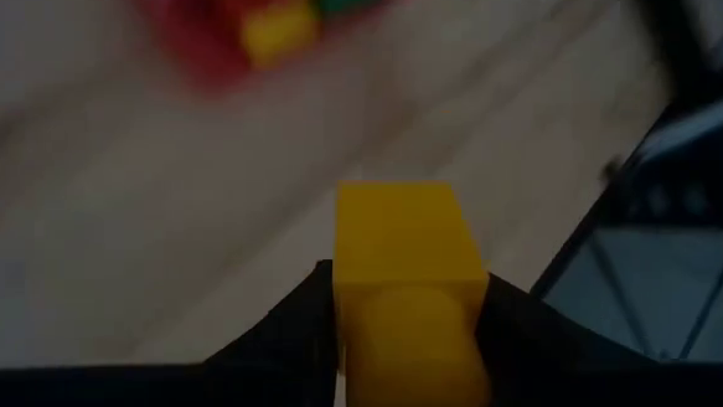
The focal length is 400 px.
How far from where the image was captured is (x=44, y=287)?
210 mm

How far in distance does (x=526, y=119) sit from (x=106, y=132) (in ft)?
1.116

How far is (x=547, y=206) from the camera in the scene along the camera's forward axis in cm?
39.1

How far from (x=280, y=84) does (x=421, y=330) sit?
0.761 ft

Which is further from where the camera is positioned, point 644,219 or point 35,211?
point 644,219

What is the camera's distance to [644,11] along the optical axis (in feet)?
1.564

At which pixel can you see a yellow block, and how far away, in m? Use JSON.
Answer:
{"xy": [407, 250], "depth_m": 0.089}

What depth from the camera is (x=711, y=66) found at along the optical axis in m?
0.495

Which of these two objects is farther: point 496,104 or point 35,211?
point 496,104

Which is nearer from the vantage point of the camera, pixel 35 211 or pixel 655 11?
pixel 35 211

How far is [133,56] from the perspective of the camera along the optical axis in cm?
23.2

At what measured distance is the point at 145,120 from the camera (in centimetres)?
23.4

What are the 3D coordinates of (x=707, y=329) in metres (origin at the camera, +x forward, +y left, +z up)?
(2.158, -1.903, -0.692)

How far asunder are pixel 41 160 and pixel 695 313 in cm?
273.3

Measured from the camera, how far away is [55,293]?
21.2 centimetres

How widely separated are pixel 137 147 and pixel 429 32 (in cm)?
23.7

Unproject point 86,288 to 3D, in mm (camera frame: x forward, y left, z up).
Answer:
(218, 151, -47)

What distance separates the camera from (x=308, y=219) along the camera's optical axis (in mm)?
278
